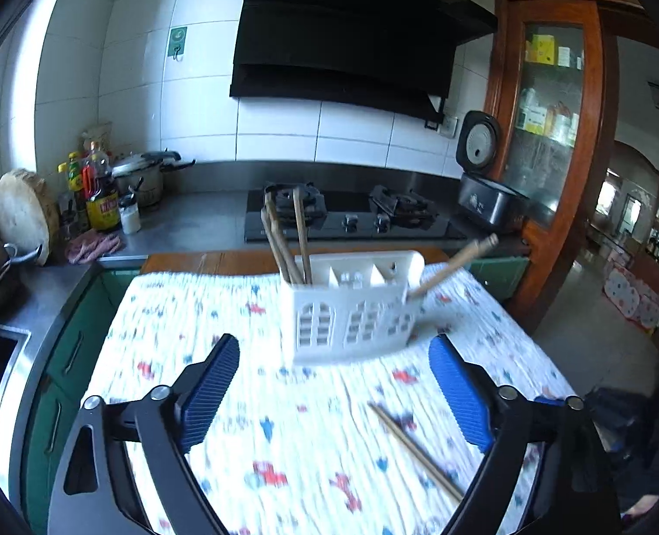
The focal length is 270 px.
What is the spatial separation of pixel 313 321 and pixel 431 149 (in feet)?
3.833

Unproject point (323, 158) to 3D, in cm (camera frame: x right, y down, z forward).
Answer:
(-2.8, -46.2, 107.7)

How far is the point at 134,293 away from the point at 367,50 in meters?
1.070

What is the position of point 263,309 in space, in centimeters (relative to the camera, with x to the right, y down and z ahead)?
(-11.5, 7.2, 45.3)

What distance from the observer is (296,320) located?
0.313 metres

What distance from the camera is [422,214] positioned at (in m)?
0.963

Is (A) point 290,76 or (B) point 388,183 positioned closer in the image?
(A) point 290,76

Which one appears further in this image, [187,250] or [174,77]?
[174,77]

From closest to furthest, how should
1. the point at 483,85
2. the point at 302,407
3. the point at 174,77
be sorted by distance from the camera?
the point at 302,407 → the point at 174,77 → the point at 483,85

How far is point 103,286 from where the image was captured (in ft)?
1.835

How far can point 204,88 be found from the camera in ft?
2.581

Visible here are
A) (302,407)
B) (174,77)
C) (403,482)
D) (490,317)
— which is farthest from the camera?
(174,77)

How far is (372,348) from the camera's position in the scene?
37.2 cm

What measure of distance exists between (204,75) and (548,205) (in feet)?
5.080

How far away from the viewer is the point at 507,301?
1066 millimetres

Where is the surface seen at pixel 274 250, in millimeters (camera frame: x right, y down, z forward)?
(-51, -15, 247)

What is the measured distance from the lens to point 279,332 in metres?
0.412

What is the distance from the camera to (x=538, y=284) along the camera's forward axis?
3.003 ft

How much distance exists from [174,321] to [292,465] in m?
0.301

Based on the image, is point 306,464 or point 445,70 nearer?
point 306,464

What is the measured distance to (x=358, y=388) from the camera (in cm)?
33.7

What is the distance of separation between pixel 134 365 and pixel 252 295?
0.252 metres

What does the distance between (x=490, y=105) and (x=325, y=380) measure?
4.793 ft
